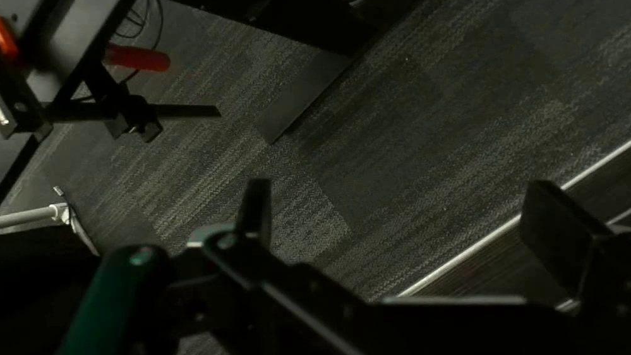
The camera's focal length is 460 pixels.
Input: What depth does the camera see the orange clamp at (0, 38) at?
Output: 361 millimetres.
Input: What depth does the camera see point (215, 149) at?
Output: 1403 millimetres.
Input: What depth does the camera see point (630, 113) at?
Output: 1003 millimetres.
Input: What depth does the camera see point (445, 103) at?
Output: 1139 millimetres.
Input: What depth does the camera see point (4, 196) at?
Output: 448 millimetres.
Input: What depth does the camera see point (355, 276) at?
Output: 1302 millimetres.
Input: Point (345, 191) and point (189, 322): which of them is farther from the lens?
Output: Point (345, 191).
